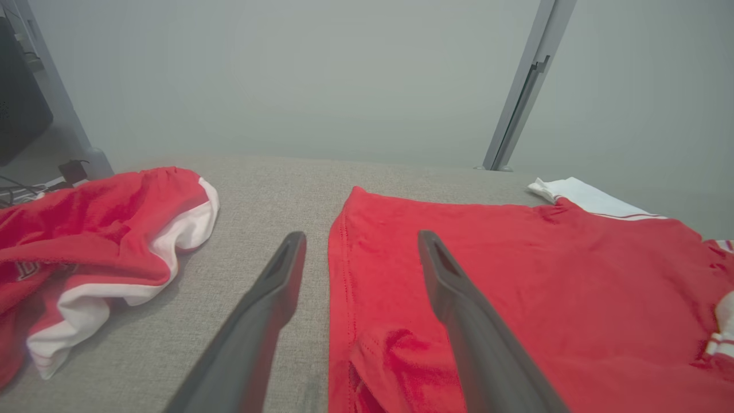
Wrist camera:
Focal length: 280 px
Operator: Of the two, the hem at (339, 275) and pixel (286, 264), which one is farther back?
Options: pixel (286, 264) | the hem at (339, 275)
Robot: the hem at (339, 275)
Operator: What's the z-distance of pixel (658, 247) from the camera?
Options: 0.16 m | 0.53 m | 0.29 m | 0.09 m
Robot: 0.29 m
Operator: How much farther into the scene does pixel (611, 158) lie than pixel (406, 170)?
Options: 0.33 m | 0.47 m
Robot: 0.33 m
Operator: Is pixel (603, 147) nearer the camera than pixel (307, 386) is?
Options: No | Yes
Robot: No
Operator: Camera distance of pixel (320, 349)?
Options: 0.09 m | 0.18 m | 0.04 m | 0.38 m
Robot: 0.18 m
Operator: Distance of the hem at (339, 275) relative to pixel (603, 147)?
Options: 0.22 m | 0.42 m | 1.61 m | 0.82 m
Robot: 0.82 m
